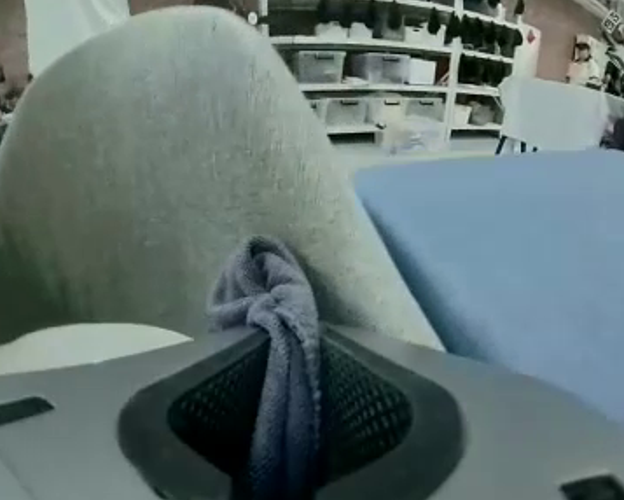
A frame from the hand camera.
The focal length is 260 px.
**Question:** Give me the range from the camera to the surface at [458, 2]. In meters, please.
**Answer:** 1.774

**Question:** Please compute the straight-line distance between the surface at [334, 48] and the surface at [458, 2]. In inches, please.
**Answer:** 57.3

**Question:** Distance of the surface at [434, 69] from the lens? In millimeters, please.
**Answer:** 2197

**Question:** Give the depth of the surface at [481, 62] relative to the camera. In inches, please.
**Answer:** 88.5

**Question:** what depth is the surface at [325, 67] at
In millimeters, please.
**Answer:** 2038

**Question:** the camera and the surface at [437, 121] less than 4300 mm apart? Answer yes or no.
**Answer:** yes

